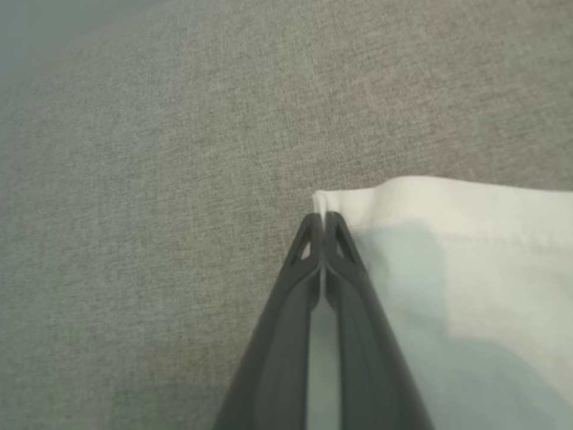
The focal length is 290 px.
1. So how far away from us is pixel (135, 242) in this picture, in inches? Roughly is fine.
5 inches
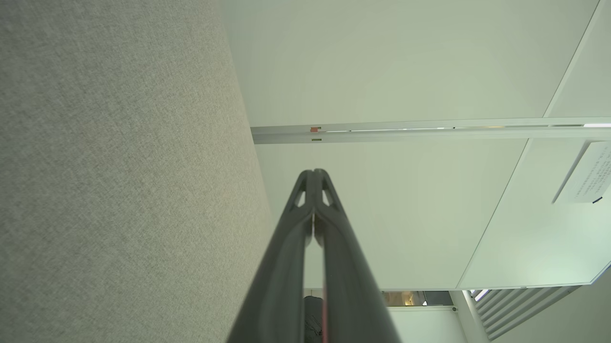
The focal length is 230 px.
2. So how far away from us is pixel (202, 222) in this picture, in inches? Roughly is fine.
11 inches
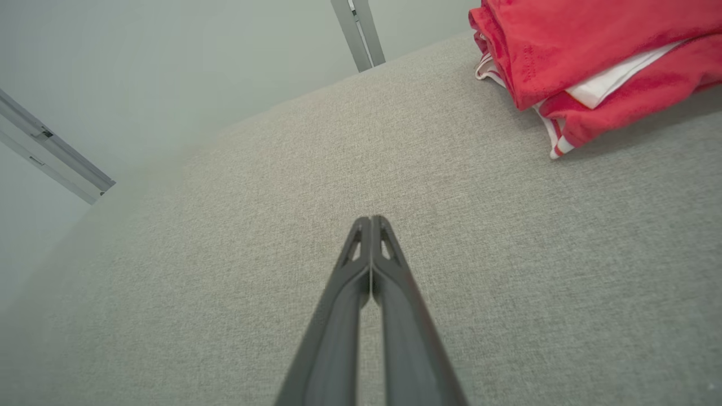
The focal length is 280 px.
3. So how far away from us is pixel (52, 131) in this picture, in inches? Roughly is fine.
33 inches
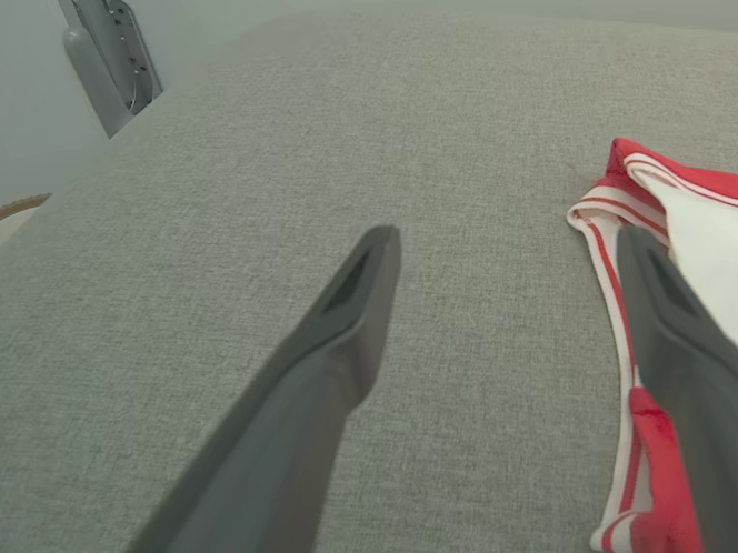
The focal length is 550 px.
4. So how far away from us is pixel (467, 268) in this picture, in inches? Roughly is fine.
9 inches
